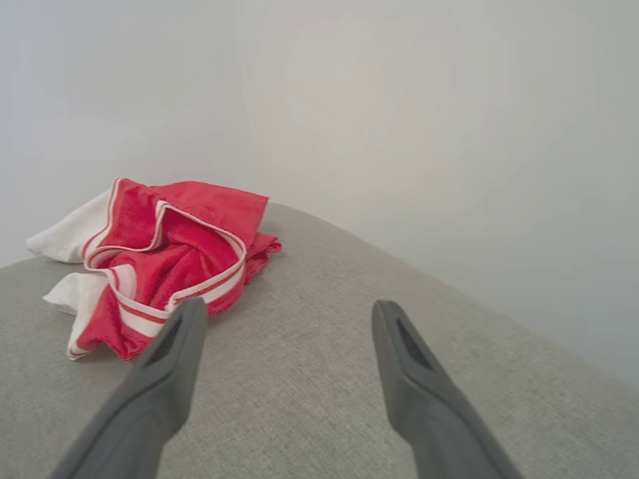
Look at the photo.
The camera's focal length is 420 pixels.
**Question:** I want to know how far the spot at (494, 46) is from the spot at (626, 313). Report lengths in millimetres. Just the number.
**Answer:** 314

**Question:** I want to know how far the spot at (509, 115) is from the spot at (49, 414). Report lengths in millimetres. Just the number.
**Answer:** 511

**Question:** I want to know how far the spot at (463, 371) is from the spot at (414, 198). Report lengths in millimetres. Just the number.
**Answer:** 364

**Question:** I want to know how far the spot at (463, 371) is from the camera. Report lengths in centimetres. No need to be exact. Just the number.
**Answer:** 29

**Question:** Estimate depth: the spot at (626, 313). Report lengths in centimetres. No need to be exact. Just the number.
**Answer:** 45

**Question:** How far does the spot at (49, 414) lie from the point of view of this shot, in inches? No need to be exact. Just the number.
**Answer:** 10

